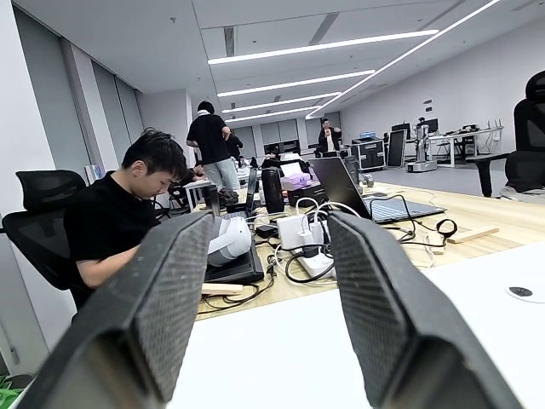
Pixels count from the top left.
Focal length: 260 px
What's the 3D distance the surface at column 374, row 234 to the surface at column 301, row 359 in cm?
Best guess: 31.2 cm.
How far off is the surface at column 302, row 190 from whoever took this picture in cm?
That's 126.1 cm.
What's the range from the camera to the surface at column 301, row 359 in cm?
About 32.7 cm.
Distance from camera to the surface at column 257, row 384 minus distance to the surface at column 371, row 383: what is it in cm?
The surface at column 257, row 384 is 23.4 cm farther back.
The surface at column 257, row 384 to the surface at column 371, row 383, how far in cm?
That's roughly 28.5 cm.
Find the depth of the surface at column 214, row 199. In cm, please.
Close to 133.9 cm.
